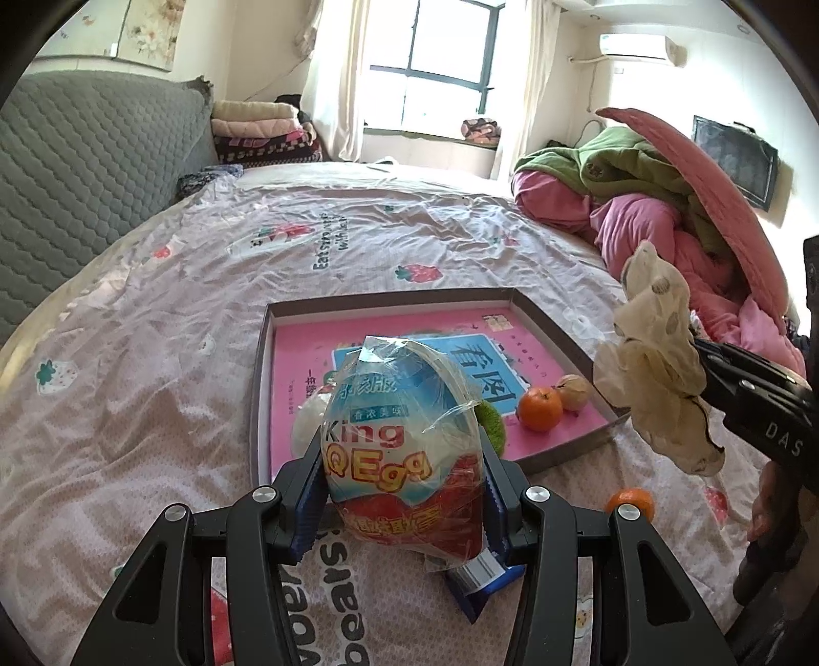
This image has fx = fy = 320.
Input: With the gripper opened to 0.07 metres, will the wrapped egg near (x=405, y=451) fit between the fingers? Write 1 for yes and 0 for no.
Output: 1
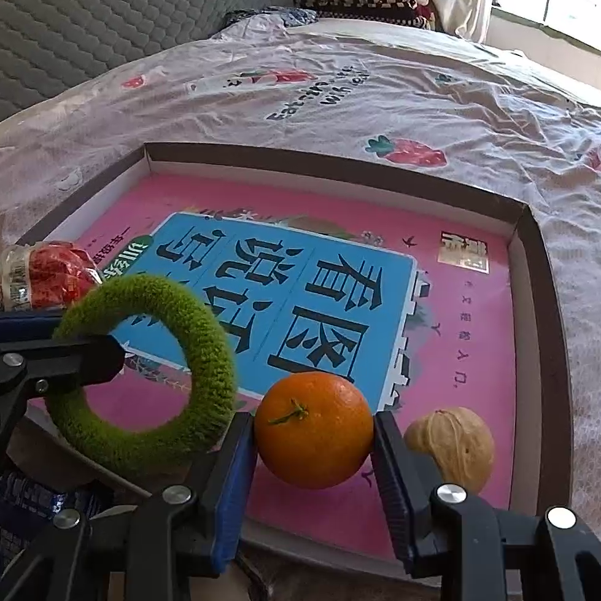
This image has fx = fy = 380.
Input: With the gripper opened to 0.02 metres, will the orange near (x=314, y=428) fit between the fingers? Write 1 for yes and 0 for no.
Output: 0
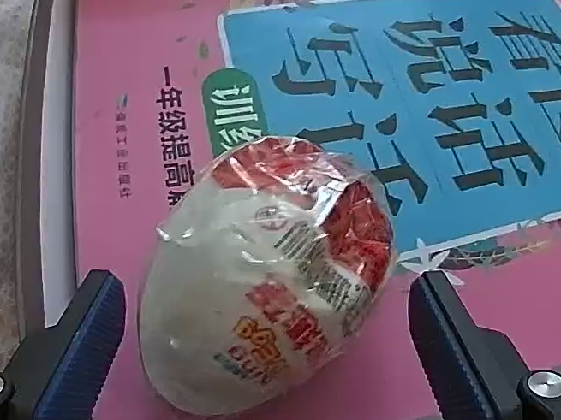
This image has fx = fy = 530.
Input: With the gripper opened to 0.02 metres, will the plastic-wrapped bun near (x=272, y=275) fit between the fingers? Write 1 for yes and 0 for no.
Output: 0
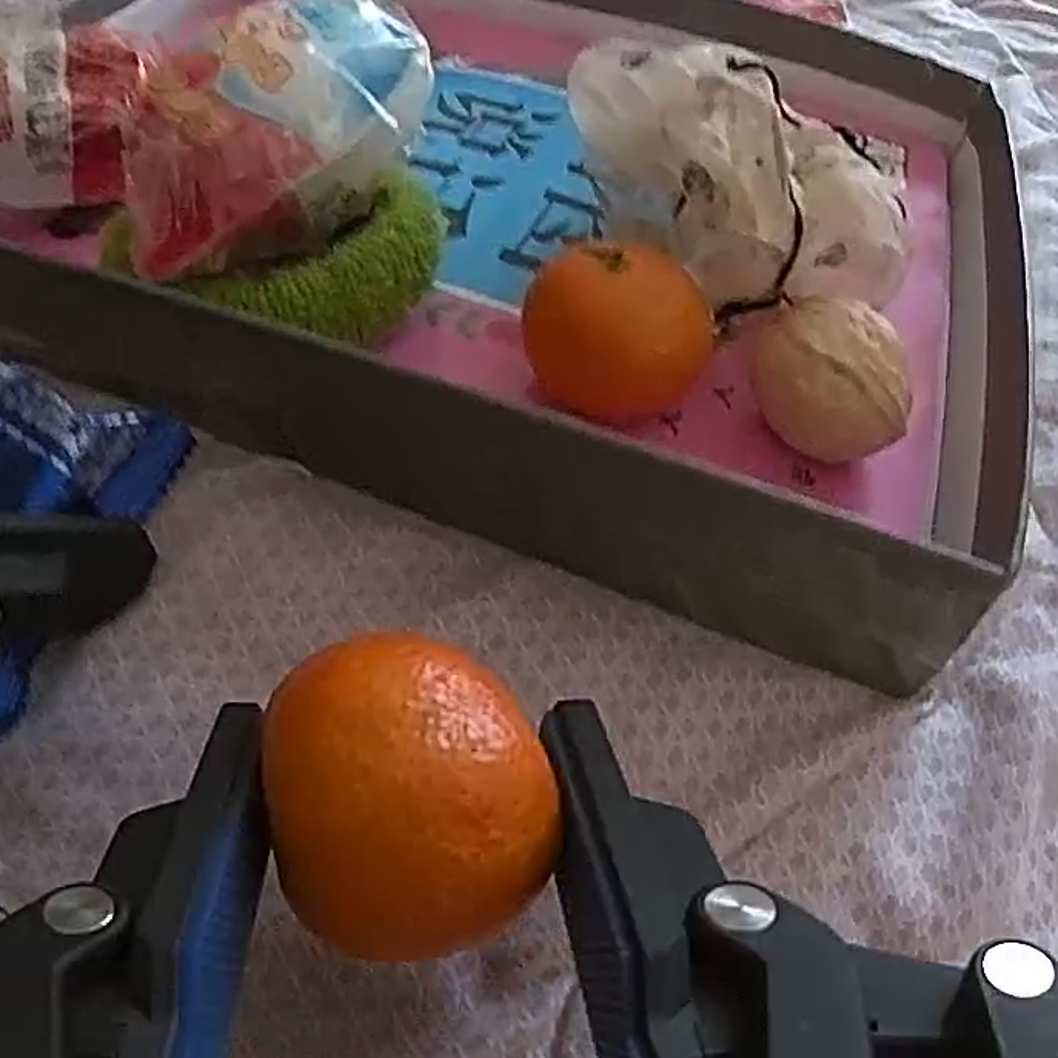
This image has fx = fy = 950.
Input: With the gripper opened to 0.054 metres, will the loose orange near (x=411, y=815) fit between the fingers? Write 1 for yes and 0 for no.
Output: 1
